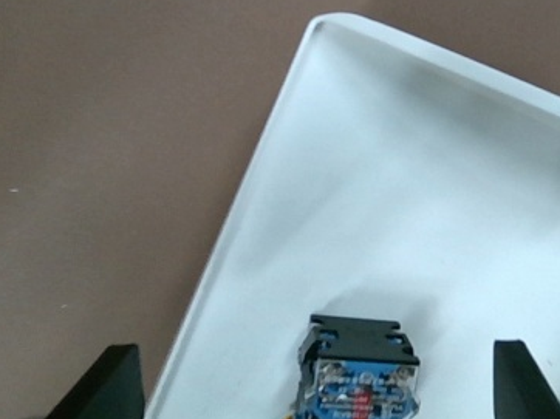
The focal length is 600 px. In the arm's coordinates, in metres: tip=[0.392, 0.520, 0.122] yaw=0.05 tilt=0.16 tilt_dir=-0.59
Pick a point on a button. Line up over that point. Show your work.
Button: at (356, 385)
Spot straight below the gripper: (308, 286)
Gap right in the picture: about 0.012 m
Gap up in the picture: about -0.021 m
Picture right, in the arm's axes = (cos(yaw), sin(yaw)) = (cos(0.05), sin(0.05)) = (0.999, 0.050)
Picture up, in the arm's axes = (-sin(yaw), cos(yaw)) = (-0.050, 0.999)
Move = gap right * picture right + gap up * picture up = 0.012 * (0.999, 0.050) + (-0.021) * (-0.050, 0.999) = (0.013, -0.020) m
New position = tip + move = (0.392, 0.520) + (0.013, -0.020) = (0.405, 0.500) m
Distance to move = sqrt(0.013^2 + (-0.020)^2) = 0.024 m
Lined up to begin with (within 0.02 m)? 0.024 >= 0.02, so no
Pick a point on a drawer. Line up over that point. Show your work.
Drawer: at (477, 209)
Spot straight below the gripper: (308, 286)
Gap right in the picture: about 0.058 m
Gap up in the picture: about 0.023 m
Picture right, in the arm's axes = (cos(yaw), sin(yaw)) = (cos(0.05), sin(0.05)) = (0.999, 0.050)
Picture up, in the arm's axes = (-sin(yaw), cos(yaw)) = (-0.050, 0.999)
Move = gap right * picture right + gap up * picture up = 0.058 * (0.999, 0.050) + 0.023 * (-0.050, 0.999) = (0.057, 0.026) m
New position = tip + move = (0.392, 0.520) + (0.057, 0.026) = (0.449, 0.546) m
Distance to move = sqrt(0.057^2 + 0.026^2) = 0.063 m
Lined up to begin with (within 0.02 m)? 0.063 >= 0.02, so no
